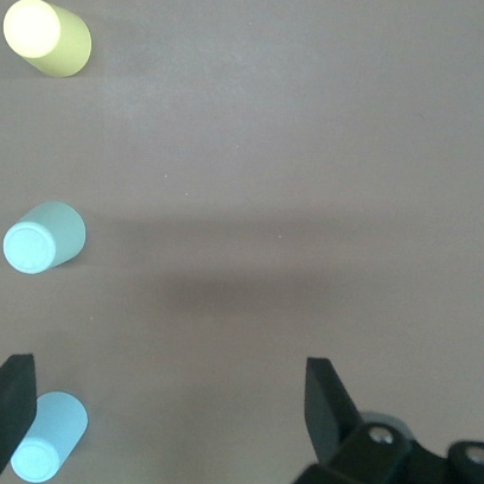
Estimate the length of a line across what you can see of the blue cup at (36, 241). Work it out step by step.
Real size ≈ 9.7 cm
Opposite edges: (6, 259), (79, 217)
Size in pixels = √((79 − 6)² + (259 − 217)²) = 84 px
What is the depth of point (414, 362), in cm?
57.3
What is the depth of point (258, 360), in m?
0.579
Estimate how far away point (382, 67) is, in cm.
52.3
